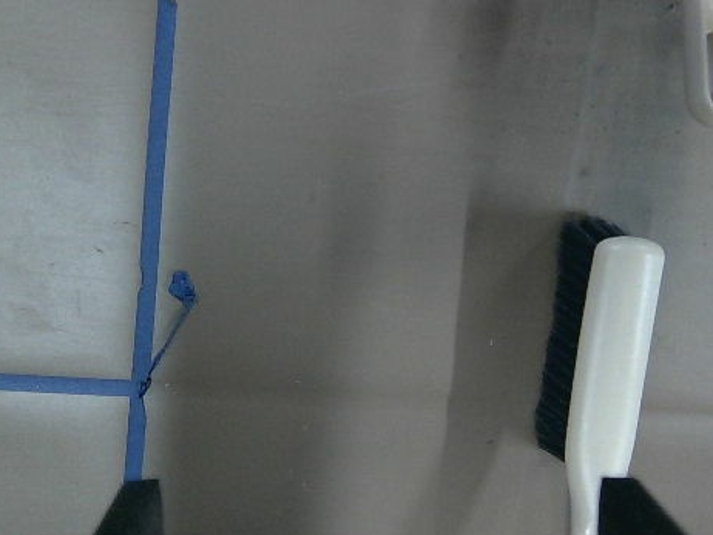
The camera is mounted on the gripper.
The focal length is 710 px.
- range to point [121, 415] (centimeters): 40.9
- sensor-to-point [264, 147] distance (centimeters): 39.0
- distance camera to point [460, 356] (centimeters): 43.3
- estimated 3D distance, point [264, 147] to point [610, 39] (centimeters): 20.7
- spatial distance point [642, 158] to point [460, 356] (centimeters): 16.0
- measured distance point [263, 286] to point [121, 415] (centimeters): 11.0
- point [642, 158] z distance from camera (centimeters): 42.5
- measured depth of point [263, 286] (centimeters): 40.6
